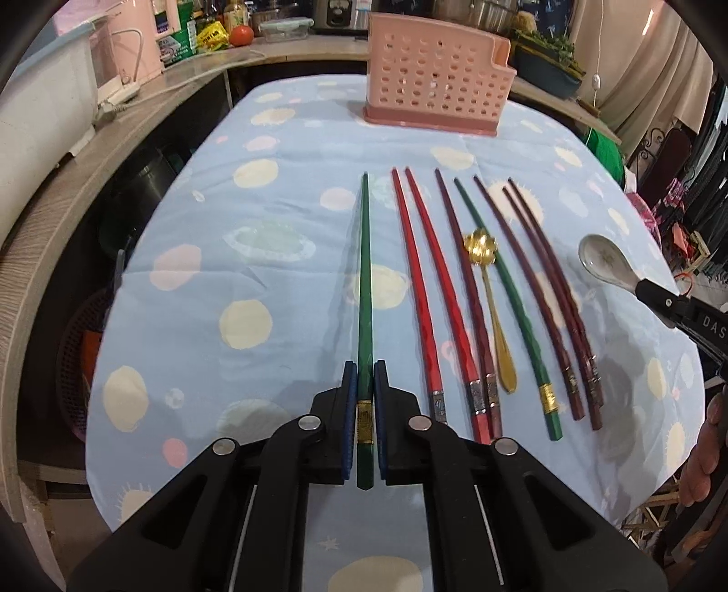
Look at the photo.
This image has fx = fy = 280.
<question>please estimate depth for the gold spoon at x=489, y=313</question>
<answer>The gold spoon at x=489, y=313 appears at a camera distance of 17.8 centimeters.</answer>
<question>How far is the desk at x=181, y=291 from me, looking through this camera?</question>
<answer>The z-distance from the camera to the desk at x=181, y=291 is 16.9 centimeters.</answer>
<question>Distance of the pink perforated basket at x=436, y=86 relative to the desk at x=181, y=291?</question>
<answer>distance from the desk at x=181, y=291 to the pink perforated basket at x=436, y=86 is roughly 33.4 centimeters</answer>
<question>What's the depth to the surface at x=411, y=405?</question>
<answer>Relative to the camera, the surface at x=411, y=405 sits at a depth of 8.7 centimeters.</answer>
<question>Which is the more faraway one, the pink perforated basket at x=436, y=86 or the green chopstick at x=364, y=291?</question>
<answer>Of the pink perforated basket at x=436, y=86 and the green chopstick at x=364, y=291, the camera is farther from the pink perforated basket.</answer>
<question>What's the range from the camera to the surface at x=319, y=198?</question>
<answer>As far as I can tell, the surface at x=319, y=198 is 22.0 centimeters from the camera.</answer>
